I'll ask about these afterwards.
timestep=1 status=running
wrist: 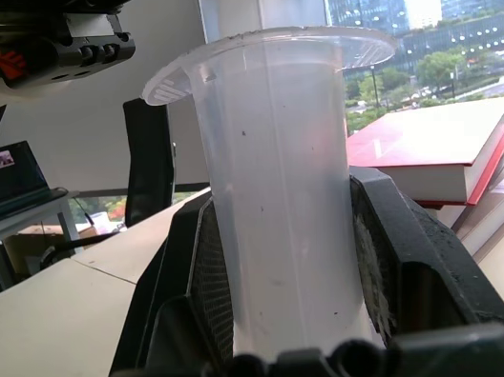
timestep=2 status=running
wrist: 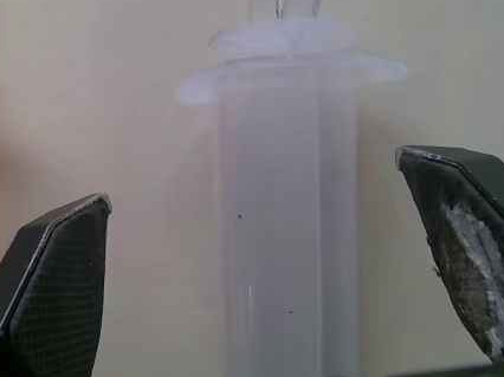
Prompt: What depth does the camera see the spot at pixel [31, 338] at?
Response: 63 millimetres

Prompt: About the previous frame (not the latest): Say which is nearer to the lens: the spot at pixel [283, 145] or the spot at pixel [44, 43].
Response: the spot at pixel [283, 145]

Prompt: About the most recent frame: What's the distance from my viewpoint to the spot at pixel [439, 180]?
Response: 87 millimetres

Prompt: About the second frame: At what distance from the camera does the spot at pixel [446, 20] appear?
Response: 120 millimetres

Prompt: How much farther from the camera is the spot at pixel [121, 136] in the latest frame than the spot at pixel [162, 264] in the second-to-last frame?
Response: 72 millimetres

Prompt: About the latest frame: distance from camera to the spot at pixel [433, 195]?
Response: 90 millimetres

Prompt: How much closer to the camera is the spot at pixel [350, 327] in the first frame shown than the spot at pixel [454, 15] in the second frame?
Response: 32 millimetres

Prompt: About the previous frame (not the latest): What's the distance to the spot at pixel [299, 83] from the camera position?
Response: 77 millimetres

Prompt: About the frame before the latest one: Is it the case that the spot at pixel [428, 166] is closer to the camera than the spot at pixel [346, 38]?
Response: no

